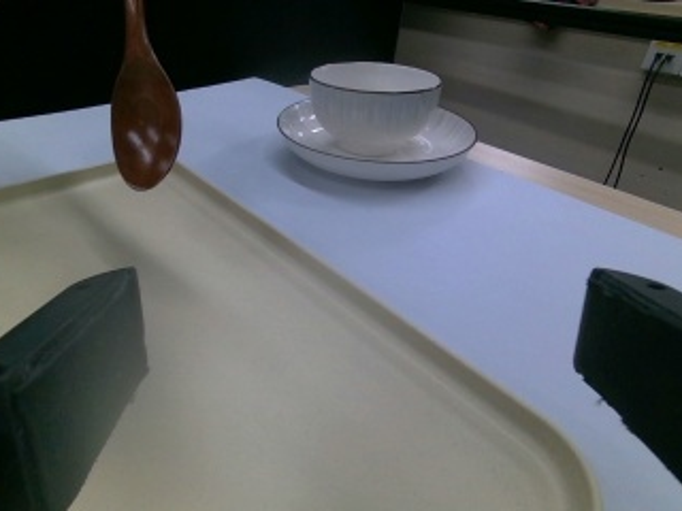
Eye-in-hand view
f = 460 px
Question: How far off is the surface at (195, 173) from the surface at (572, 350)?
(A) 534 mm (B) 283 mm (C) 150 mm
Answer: B

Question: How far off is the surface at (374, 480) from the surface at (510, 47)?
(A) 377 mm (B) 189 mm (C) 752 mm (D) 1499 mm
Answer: D

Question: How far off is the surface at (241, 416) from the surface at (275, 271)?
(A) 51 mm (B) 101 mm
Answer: B

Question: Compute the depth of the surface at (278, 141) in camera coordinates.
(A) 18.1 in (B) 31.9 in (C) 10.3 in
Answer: A

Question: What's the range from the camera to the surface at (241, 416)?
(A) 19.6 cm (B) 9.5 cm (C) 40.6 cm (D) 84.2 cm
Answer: A

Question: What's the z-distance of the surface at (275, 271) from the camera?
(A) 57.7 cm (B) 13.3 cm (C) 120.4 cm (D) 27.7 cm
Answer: D

